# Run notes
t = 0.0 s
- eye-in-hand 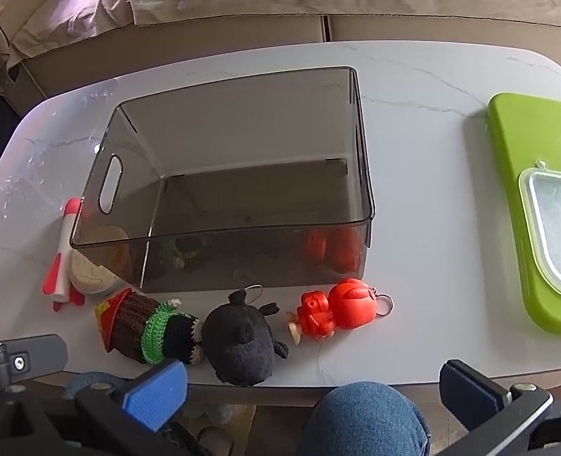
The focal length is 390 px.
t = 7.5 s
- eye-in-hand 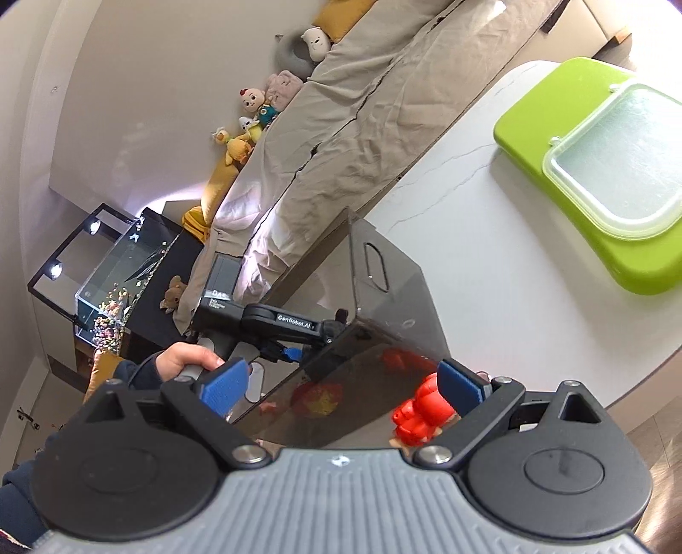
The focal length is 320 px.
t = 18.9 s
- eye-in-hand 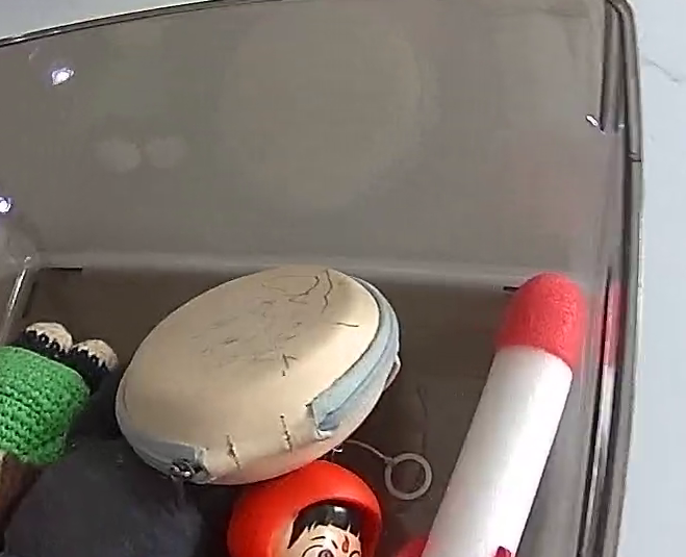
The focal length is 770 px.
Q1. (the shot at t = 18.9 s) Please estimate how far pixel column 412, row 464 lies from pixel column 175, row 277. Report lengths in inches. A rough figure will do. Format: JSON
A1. {"result_in": 6}

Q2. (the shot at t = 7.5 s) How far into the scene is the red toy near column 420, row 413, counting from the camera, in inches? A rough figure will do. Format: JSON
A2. {"result_in": 10}

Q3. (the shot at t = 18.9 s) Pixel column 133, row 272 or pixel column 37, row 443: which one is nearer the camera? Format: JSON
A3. {"result": "pixel column 37, row 443"}

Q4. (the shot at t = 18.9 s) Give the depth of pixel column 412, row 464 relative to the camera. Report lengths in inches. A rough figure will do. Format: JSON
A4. {"result_in": 11}

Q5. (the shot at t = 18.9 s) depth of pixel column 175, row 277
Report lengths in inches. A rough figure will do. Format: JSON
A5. {"result_in": 14}

